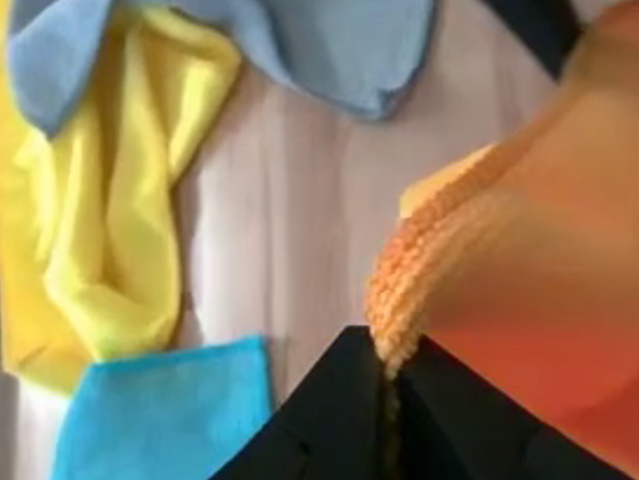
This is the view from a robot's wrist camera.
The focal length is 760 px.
In camera coordinates, the spot at pixel (87, 340) has a depth of 0.412 meters.
The distance between the camera and the spot at pixel (59, 190) comes out to 0.439 meters.
The distance separating the spot at pixel (59, 190) and the spot at pixel (87, 340) is roughly 0.091 meters.
The depth of the spot at pixel (172, 197) is 0.425 meters.
From the viewpoint of this photo, the spot at pixel (258, 211) is 0.385 meters away.
Relative to the camera, the spot at pixel (286, 382) sits at a depth of 0.355 meters.
Along the camera's viewing axis, the spot at pixel (155, 357) is 0.394 meters out.
The spot at pixel (286, 382) and the spot at pixel (155, 357) are 0.080 meters apart.
